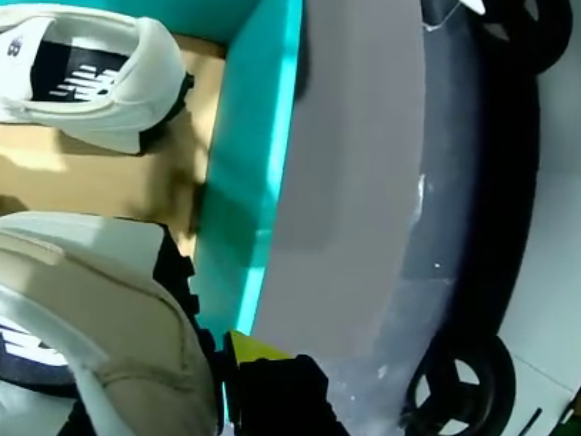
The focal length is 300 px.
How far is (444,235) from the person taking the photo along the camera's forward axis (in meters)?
1.735

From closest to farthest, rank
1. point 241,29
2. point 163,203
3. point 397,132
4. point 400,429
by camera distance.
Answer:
point 241,29
point 163,203
point 397,132
point 400,429

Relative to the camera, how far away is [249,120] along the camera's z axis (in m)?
0.175

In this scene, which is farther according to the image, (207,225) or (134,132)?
(207,225)

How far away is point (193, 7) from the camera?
0.600ft

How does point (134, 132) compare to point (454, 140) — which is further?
point (454, 140)

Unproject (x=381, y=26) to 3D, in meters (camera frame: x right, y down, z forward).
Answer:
(0.137, -0.246, 0.331)

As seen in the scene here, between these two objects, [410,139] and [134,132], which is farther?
[410,139]

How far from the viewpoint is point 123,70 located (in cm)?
11.5

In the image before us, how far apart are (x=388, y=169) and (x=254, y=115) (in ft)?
0.810

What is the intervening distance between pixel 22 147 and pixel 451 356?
2356 mm

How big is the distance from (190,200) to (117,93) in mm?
141

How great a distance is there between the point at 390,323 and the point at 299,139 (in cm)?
162.9

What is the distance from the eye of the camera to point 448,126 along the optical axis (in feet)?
5.266

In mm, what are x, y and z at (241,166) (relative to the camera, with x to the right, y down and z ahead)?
(-29, -31, 179)

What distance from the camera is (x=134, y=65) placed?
0.368ft

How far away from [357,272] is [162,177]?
0.841 ft

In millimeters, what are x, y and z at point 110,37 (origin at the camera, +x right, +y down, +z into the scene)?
(-113, -125, 152)

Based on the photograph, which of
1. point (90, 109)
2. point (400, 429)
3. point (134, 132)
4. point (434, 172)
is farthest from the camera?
point (400, 429)

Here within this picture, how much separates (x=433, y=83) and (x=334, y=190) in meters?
1.599

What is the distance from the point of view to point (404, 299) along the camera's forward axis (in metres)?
1.661

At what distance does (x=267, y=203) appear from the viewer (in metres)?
0.147

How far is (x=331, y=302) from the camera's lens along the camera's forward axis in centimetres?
36.3
